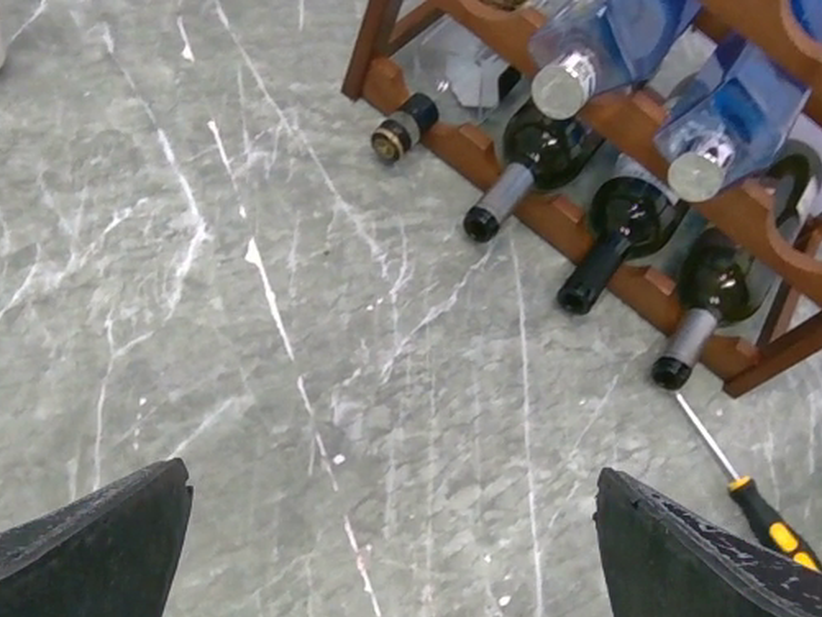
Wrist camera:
Give me the width of the silver cap near [563, 82], please. Use cm. Return JSON.
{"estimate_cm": 4.1}

What's the distance from my viewpoint to the dark green labelled bottle near [637, 212], in cm? Return JSON.
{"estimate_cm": 57.2}

For this image, determine the depth of the blue bottle near [602, 41]. Use cm. Return JSON.
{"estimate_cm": 45.2}

